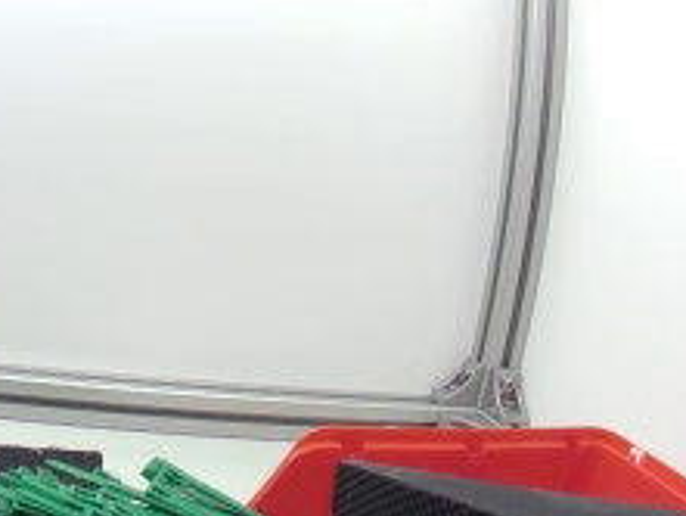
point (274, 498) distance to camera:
31.7 centimetres.
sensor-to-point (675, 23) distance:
49.3 centimetres.
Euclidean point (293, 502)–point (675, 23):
44.9 centimetres.
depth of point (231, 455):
56.8 centimetres.
